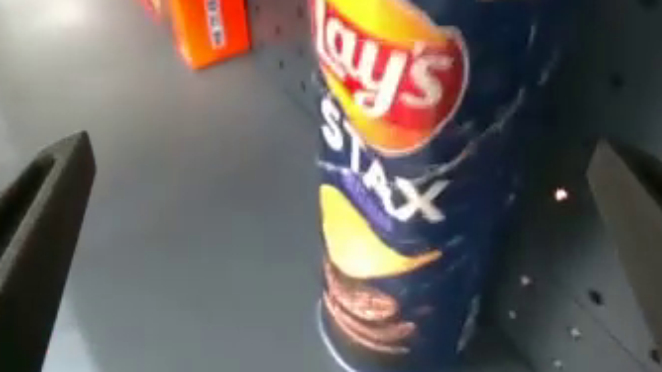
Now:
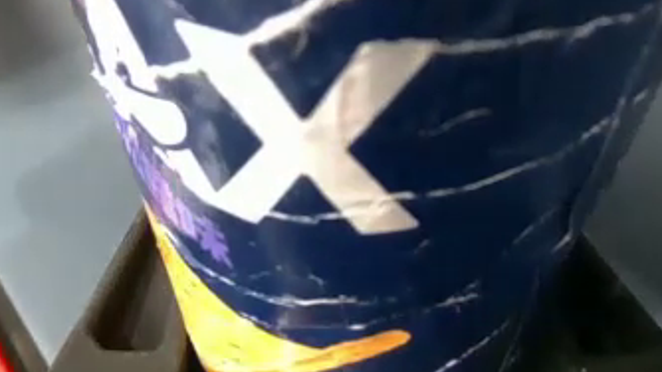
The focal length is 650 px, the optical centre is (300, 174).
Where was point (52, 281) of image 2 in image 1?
out of view
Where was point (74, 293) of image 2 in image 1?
out of view
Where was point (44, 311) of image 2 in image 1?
out of view
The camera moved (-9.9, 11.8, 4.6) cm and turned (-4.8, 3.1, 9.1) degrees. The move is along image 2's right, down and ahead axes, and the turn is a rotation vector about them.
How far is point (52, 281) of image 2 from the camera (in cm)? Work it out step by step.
Same point in image 1: out of view, so can't triangulate
Depth by eye: about 19.2 cm
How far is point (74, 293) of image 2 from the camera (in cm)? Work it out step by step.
Same point in image 1: out of view, so can't triangulate
Depth by eye: about 18.8 cm
